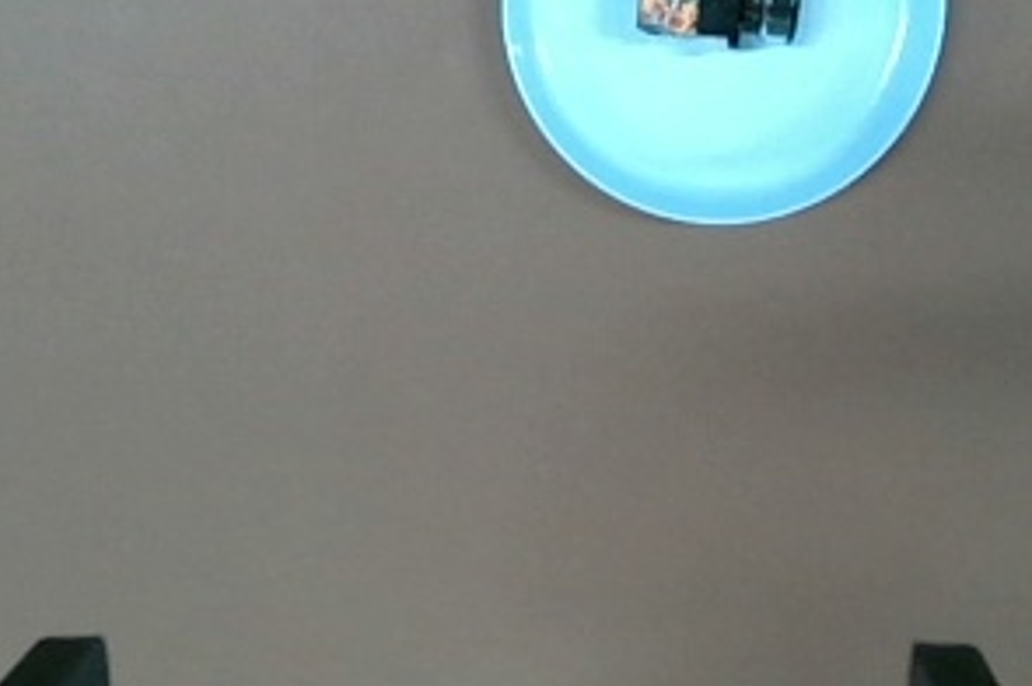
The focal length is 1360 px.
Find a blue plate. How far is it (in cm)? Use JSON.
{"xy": [704, 134], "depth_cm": 59.2}
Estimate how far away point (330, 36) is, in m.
0.594
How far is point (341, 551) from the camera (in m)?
0.630
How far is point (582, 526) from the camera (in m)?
0.626
